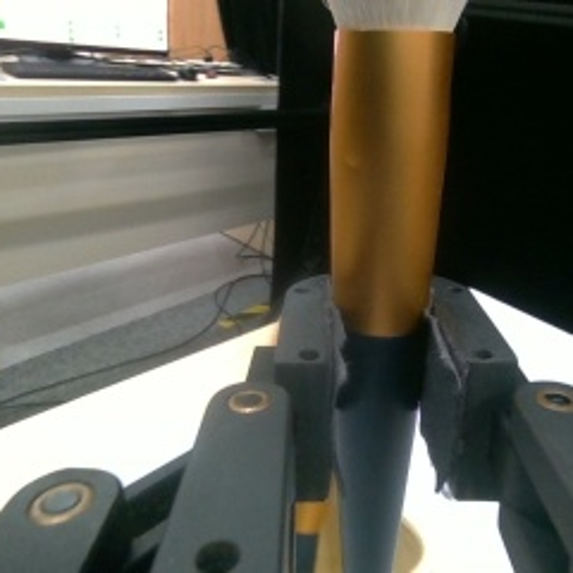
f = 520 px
(1) How much jaw opening does the gold ferrule located at <392, 63> require?
Solution: about 18 millimetres
(2) What is the maximum extent of the gold ferrule located at <392, 63>?
Solution: about 48 millimetres
(3) please estimate depth for the gold ferrule located at <392, 63>
Solution: about 76 millimetres
